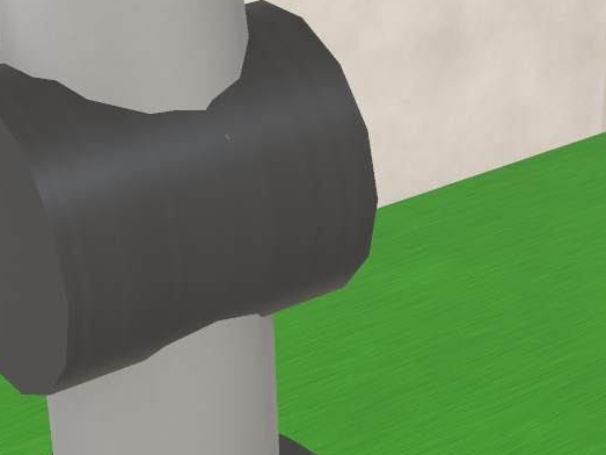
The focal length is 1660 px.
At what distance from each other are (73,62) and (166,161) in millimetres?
20

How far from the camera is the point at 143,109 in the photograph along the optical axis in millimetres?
249

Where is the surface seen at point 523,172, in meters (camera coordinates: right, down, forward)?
(0.068, -0.017, 0.512)

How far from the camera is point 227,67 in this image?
0.843ft

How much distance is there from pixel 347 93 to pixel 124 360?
5.5cm

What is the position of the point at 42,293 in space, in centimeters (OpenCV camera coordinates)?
(-3.9, 1.0, 24.8)

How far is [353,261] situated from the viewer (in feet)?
0.901

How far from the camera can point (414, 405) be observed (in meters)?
0.394

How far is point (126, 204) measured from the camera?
0.243 meters

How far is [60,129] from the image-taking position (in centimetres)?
24.3

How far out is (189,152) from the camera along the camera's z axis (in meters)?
0.250

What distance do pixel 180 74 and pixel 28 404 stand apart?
0.559 ft

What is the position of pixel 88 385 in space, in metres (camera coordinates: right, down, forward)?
(-0.035, 0.026, 0.271)

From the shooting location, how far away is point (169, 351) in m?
0.265

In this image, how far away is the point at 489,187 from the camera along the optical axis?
19.81 inches
